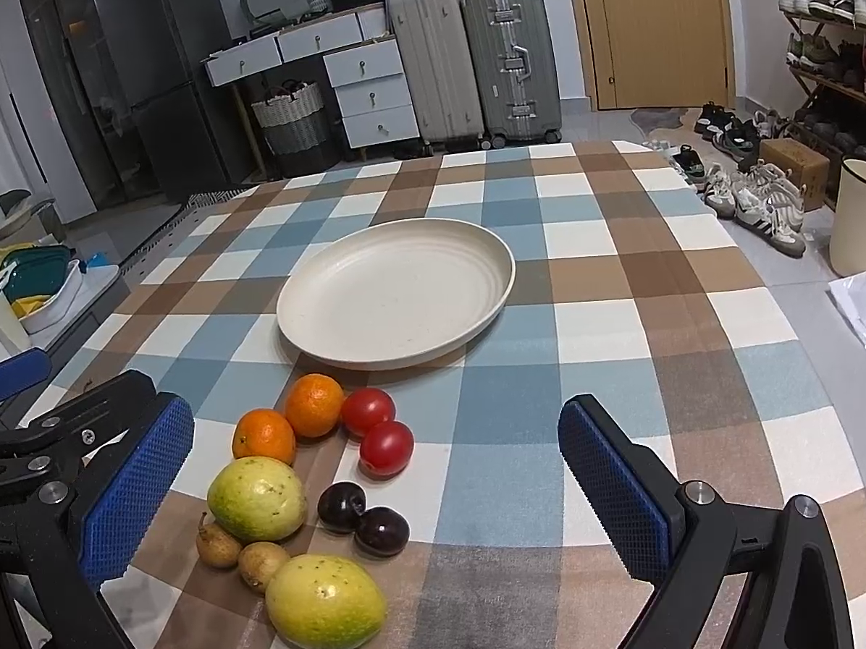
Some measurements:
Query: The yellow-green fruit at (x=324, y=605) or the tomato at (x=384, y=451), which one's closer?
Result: The yellow-green fruit is in front.
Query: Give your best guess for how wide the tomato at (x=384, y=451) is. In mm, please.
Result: About 29mm, judging by the image.
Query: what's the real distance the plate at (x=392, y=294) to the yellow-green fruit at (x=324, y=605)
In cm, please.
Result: Looks like 27.0cm.
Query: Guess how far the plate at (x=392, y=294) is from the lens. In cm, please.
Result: Estimated at 38.2cm.
